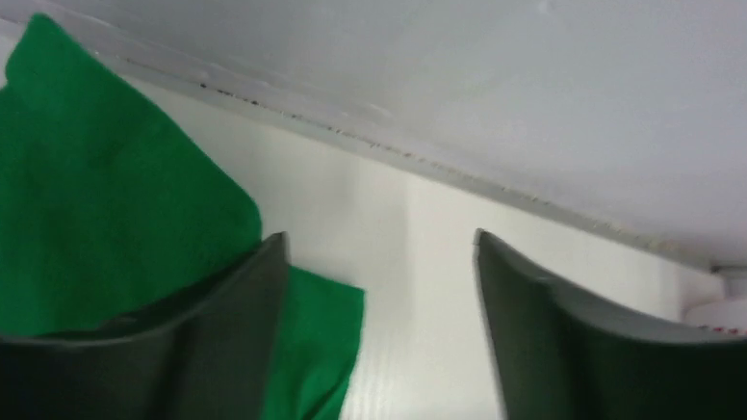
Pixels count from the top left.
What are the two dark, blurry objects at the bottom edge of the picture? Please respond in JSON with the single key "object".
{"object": "gripper fingers"}
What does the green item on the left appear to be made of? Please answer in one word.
Fabric
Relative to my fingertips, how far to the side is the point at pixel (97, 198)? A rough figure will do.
left by 86 mm
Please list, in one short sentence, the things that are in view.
A piece of green cloth, a white surface, a pale grey wall or panel, and two dark gripper fingers are in view.
